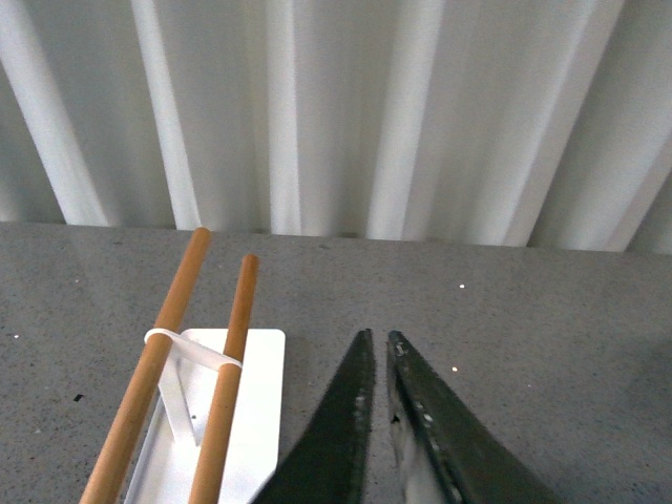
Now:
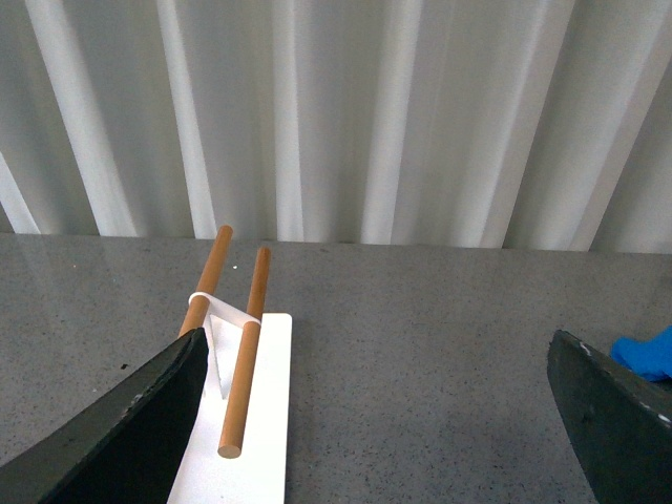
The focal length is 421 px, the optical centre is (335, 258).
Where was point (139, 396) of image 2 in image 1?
on the gripper
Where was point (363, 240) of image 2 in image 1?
[370, 234]
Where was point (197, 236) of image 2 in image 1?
[179, 227]
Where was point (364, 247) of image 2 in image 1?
[371, 243]
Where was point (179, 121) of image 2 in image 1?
[152, 91]
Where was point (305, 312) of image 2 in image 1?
[300, 326]
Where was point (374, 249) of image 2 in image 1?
[382, 246]
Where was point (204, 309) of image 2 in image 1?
[164, 351]
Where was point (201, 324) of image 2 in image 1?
[156, 378]
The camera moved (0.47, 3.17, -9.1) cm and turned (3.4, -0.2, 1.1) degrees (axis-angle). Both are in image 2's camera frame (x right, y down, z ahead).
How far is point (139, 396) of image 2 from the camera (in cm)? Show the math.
In image 1: it moves with the camera, so can't triangulate
Estimated depth: about 7.4 cm
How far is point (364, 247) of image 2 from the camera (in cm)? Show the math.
In image 1: (371, 243)
Lens distortion: small
With the camera's turn undone = (371, 243) rotated by (-3.4, 0.2, -1.1) degrees = (372, 267)
Disparity in y = 267 - 247 = 20 px
Pixels from centre = 267 - 258 = 9 px
Depth = (focal length * move down - pixels from centre * move ahead) / disparity = (421 * 3.17 - 9 * (-9.1)) / 20 = (1334.57 - (-81.9)) / 20 = 1416.47 / 20 = 70.8 cm
